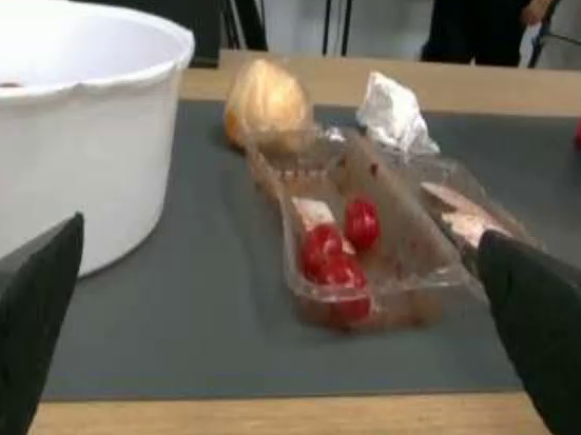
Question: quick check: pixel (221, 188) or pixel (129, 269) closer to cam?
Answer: pixel (129, 269)

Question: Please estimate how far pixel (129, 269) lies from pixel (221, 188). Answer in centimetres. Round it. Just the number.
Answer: 12

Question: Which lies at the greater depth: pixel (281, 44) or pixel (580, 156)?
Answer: pixel (281, 44)

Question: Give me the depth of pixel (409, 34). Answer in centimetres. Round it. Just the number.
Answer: 352

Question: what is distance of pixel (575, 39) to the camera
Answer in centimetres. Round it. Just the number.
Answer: 229

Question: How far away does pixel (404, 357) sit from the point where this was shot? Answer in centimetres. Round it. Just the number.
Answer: 27

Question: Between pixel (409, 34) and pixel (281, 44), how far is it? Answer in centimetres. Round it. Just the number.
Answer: 86

